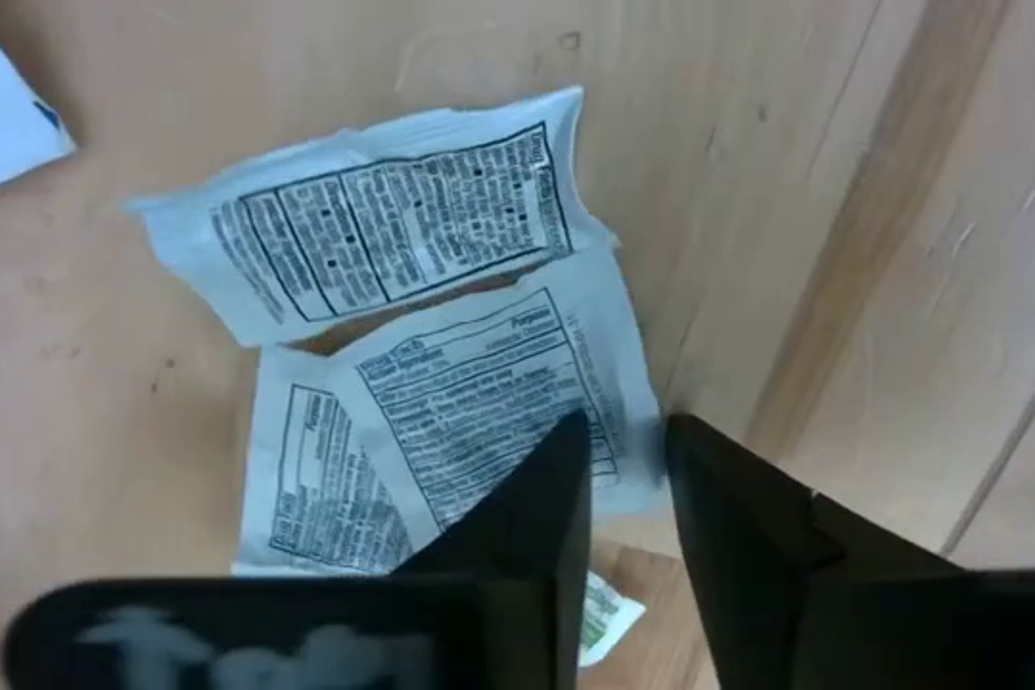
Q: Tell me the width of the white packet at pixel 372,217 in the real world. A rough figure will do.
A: Looks like 0.03 m.
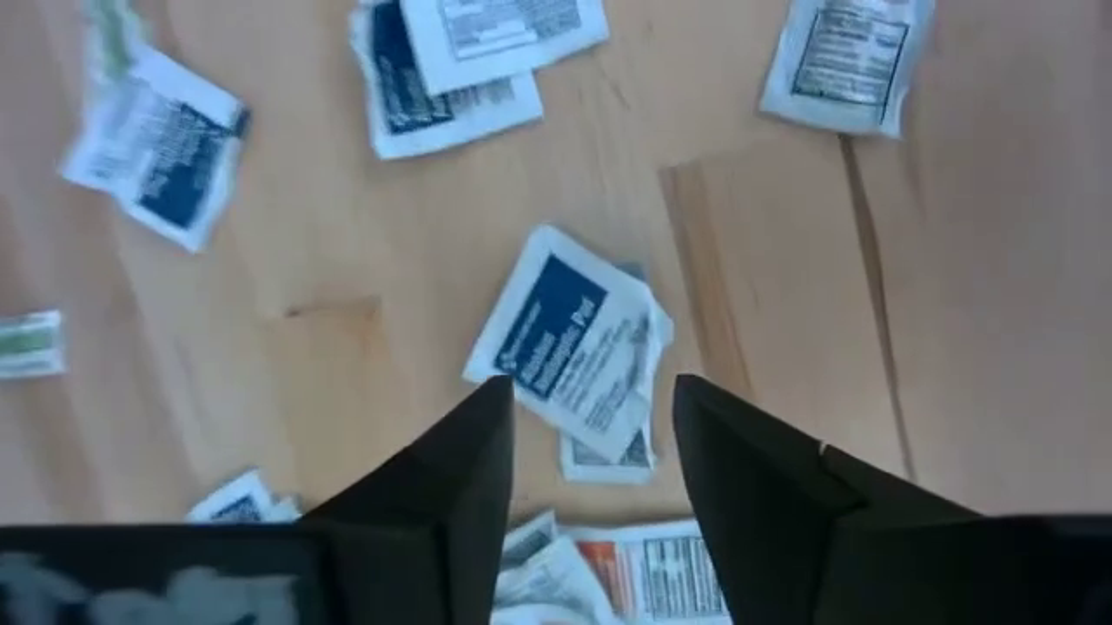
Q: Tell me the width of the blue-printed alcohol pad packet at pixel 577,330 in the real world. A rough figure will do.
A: Looks like 0.05 m.
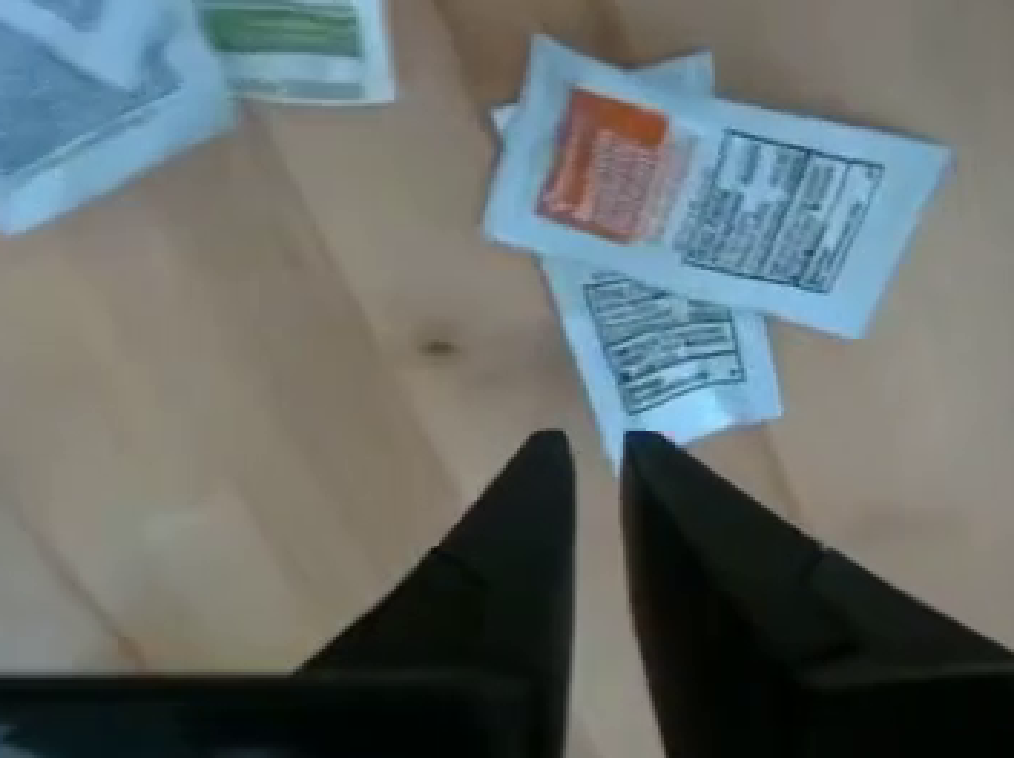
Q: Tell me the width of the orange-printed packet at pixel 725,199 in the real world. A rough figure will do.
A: Looks like 0.03 m.
